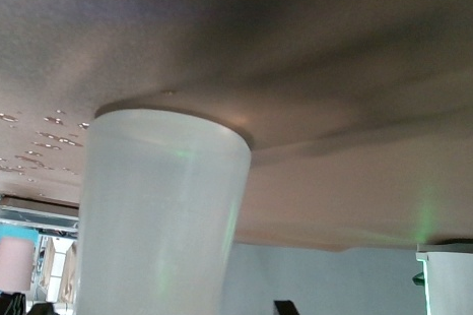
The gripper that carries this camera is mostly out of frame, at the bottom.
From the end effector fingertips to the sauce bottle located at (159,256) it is 39 mm.
